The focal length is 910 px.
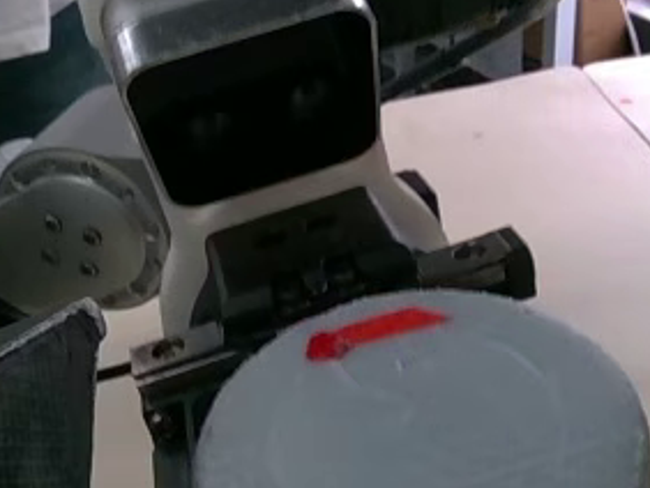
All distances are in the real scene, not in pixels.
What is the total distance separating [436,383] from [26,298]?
0.705ft

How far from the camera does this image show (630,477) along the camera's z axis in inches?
3.33

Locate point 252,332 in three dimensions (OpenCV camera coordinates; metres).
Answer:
(-0.012, 0.015, 0.152)

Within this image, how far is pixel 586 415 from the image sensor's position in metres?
0.088

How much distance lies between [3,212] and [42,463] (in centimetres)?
19.7

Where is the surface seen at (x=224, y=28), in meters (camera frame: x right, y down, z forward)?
(-0.015, -0.032, 0.135)

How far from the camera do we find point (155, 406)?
0.147 meters

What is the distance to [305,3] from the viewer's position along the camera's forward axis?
5.32 inches

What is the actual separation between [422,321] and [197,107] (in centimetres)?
5.9

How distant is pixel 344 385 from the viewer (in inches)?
3.77

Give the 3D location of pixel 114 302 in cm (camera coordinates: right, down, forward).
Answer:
(-6.6, 1.8, 28.6)

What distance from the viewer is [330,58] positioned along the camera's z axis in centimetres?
14.0

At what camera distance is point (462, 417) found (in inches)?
3.49

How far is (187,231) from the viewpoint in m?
0.173

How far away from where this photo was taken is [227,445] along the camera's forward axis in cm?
9.4

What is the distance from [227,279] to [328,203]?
23 millimetres

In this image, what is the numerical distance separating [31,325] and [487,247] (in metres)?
0.093
